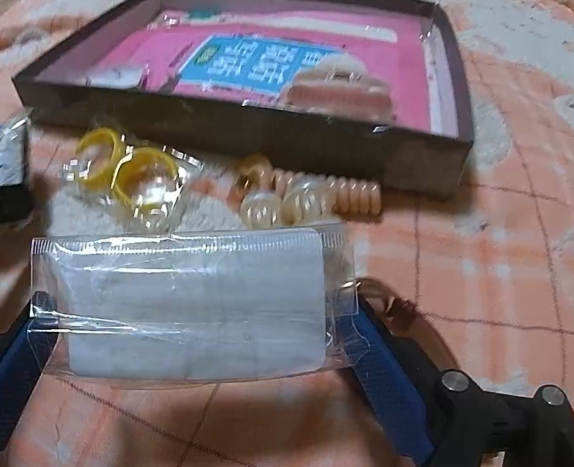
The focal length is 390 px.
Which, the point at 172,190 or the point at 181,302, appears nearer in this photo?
the point at 181,302

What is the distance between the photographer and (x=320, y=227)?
107mm

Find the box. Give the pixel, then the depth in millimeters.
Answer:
(455,159), 177 millimeters

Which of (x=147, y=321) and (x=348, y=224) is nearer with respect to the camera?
(x=147, y=321)

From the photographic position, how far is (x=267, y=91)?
0.842 ft

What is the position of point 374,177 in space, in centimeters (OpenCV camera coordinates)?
(4.6, -2.8, 20.0)

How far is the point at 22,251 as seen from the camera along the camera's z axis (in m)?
0.180

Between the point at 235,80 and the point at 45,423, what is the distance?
245mm

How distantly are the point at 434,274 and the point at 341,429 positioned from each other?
8.3 centimetres

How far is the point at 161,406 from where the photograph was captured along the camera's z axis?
0.459 feet

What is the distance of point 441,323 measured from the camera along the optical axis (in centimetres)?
16.3

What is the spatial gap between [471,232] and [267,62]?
193 millimetres

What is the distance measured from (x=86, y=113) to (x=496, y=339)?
266 mm

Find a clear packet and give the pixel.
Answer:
(190, 305)

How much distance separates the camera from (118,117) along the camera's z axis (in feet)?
0.706

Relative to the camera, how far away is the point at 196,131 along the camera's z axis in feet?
0.685

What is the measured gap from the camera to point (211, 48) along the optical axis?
0.295 metres

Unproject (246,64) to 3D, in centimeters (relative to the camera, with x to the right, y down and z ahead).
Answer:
(-2.8, -12.8, 27.8)

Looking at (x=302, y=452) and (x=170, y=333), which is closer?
(x=170, y=333)
